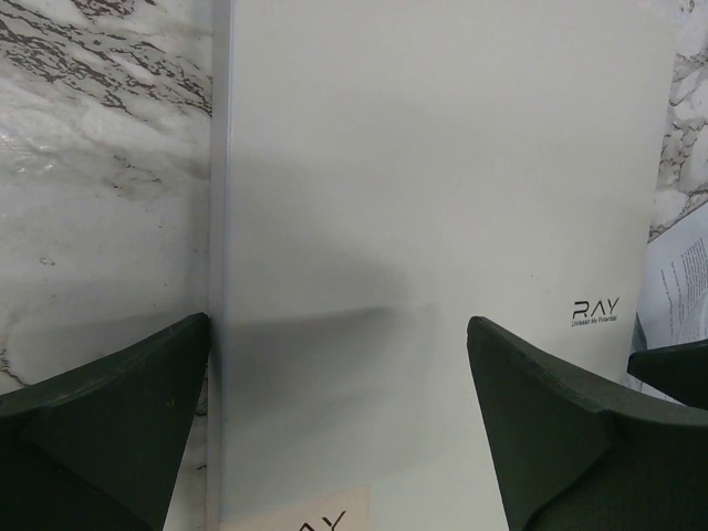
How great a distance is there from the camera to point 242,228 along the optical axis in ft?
0.448

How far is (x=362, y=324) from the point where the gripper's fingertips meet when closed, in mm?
17

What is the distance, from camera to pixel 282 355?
0.492ft

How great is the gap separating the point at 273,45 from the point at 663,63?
22.6 cm

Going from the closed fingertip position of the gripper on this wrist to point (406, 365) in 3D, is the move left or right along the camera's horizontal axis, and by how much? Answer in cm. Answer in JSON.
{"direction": "right", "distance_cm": 2.7}

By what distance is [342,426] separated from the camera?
16.8cm

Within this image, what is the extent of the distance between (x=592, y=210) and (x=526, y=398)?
0.164 meters

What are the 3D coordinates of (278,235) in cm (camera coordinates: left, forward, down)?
(2.6, 14.2, -1.2)

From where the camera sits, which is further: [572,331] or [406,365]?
[572,331]

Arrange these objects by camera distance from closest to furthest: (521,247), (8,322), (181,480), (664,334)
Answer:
1. (8,322)
2. (181,480)
3. (521,247)
4. (664,334)

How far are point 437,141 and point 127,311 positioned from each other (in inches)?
5.00

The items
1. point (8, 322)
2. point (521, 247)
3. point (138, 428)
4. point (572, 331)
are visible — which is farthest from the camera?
point (572, 331)

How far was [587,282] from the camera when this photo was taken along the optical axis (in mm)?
234

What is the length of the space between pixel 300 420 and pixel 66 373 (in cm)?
8.3

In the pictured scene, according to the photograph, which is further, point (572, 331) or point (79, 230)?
point (572, 331)

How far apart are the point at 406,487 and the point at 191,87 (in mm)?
179

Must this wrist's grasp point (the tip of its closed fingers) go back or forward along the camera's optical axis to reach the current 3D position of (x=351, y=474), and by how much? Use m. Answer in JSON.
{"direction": "forward", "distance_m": 0.024}

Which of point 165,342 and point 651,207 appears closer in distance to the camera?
point 165,342

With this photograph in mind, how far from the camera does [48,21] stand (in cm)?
11.6

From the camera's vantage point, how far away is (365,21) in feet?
0.484

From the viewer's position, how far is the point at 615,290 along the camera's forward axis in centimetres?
24.8

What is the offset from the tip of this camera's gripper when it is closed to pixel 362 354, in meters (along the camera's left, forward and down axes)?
(-0.008, 0.017, 0.013)

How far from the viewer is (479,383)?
13.5 centimetres

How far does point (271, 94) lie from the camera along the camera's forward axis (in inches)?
5.34

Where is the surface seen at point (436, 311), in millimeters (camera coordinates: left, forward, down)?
(-33, 183, 17)

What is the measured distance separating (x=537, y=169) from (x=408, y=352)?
0.340 ft

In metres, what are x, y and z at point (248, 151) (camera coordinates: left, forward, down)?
(0.034, 0.134, -0.037)
